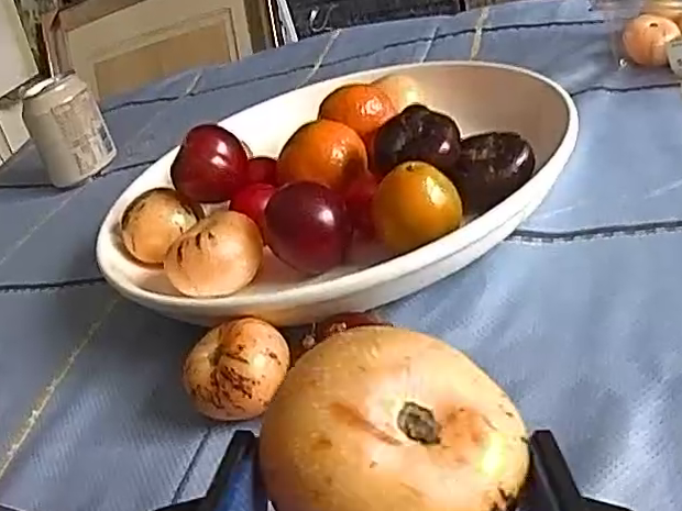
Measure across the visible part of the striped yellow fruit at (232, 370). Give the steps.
Actual size ≈ 4.1 cm
Opposite edges: (204, 416), (264, 322)
Size in the image = √((264 − 204)² + (416 − 322)²) = 112 px
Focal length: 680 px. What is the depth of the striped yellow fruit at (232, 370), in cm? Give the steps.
Distance = focal length × actual size / size in the image = 680 × 4.1 / 112 = 24.9 cm
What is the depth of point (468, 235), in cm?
24.8
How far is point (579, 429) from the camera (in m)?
0.209
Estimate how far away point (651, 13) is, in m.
0.434
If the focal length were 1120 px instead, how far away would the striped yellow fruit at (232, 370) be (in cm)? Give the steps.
Distance = focal length × actual size / size in the image = 1120 × 4.1 / 112 = 41.0 cm
